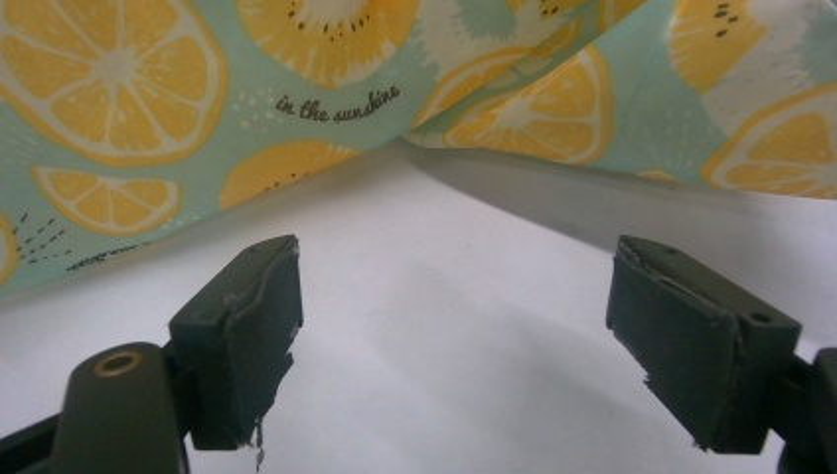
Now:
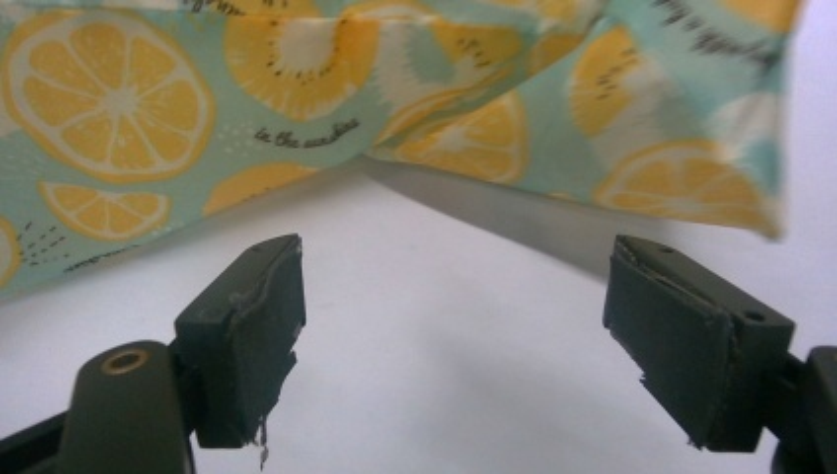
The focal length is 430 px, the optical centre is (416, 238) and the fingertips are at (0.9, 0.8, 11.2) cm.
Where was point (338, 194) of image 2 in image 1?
[374, 185]
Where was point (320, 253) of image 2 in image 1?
[358, 254]
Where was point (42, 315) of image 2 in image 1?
[47, 322]
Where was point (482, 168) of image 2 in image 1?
[554, 147]
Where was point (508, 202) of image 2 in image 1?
[577, 191]
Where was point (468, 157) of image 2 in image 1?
[536, 133]
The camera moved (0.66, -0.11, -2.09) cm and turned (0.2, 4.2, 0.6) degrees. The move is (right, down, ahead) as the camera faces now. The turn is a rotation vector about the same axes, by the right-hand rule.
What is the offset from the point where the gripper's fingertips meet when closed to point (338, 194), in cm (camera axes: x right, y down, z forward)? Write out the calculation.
Match in image 1: (374, 185)
Lens distortion: small
Without the rotation = (374, 185) rotated by (-0.2, -4.2, -0.6) degrees = (341, 187)
Disparity in y = 187 - 194 = -7 px, too small to triangulate
Depth by eye: about 19.3 cm
Right of the camera = (x - centre x) * depth / focal length = (338 - 416) * 19.3 / 430 = -3.5 cm
Down from the camera = (y - centre y) * depth / focal length = (194 - 238) * 19.3 / 430 = -2.0 cm
Offset = (right, down, depth) - fingertips = (-3.5, -2.0, 19.3) - (0.9, 0.8, 11.2) = (-4.4, -2.8, 8.1) cm
Is that point where the fingertips would close? no
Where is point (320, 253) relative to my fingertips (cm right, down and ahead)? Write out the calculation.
Match in image 1: (358, 254)
Lens distortion: small
Without the rotation = (358, 254) rotated by (-0.2, -4.2, -0.6) degrees = (326, 256)
Disparity in x = 326 - 320 = 6 px, too small to triangulate
Depth by eye: about 17.7 cm
Right of the camera = (x - centre x) * depth / focal length = (320 - 416) * 17.7 / 430 = -4.0 cm
Down from the camera = (y - centre y) * depth / focal length = (253 - 238) * 17.7 / 430 = 0.6 cm
Offset = (right, down, depth) - fingertips = (-4.0, 0.6, 17.7) - (0.9, 0.8, 11.2) = (-4.9, -0.2, 6.5) cm
Is that point where the fingertips would close? no
